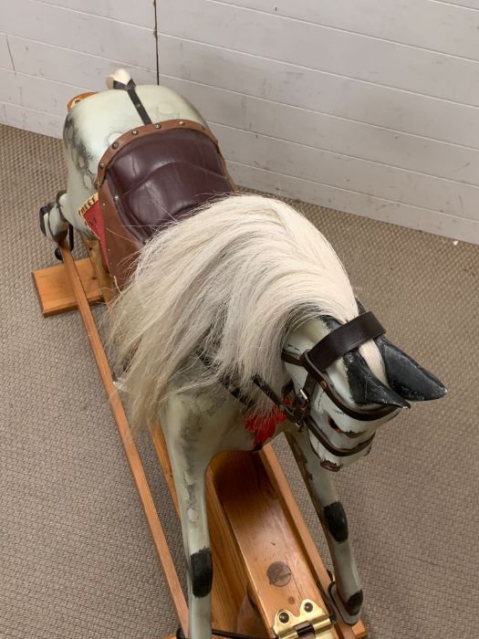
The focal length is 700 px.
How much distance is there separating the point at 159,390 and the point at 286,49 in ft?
3.74

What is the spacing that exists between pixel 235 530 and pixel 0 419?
835 millimetres

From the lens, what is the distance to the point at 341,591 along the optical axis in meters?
1.24

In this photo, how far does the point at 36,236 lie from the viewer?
2064 millimetres

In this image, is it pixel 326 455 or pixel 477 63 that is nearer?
pixel 326 455

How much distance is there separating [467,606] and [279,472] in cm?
61

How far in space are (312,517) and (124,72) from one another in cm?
111

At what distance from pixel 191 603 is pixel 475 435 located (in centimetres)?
101

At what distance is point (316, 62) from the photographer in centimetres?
181

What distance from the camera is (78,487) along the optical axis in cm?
171

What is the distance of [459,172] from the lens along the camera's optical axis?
201cm

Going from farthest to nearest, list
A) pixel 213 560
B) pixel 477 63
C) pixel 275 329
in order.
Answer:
pixel 477 63
pixel 213 560
pixel 275 329

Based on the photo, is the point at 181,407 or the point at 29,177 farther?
the point at 29,177

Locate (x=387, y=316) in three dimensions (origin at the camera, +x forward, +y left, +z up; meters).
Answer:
(2.03, -0.43, 0.01)

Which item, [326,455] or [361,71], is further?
[361,71]

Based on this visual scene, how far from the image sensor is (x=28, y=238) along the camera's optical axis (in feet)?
6.75

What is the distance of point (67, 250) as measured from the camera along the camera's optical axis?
6.08 feet

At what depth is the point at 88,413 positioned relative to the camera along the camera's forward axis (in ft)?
5.91

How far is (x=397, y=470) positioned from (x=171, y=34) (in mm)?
1279

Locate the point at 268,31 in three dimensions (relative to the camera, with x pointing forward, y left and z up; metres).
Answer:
(1.76, -0.07, 0.73)

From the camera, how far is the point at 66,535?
5.40ft

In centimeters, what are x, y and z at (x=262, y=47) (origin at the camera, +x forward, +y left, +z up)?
(181, -6, 70)

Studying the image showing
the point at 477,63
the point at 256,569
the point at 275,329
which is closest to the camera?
the point at 275,329
